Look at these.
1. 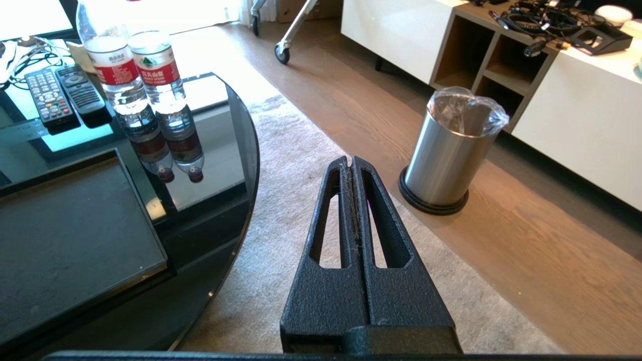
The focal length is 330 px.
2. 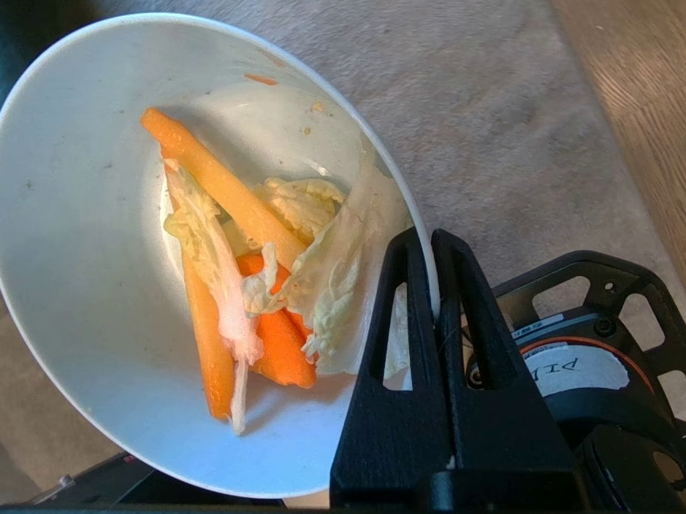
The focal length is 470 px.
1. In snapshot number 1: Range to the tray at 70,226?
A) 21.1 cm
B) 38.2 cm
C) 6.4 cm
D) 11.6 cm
B)
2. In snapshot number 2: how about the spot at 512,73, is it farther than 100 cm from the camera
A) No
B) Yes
A)
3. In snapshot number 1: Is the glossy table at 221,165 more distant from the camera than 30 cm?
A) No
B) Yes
B)
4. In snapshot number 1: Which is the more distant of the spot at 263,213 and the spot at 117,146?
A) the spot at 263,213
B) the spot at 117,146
A)
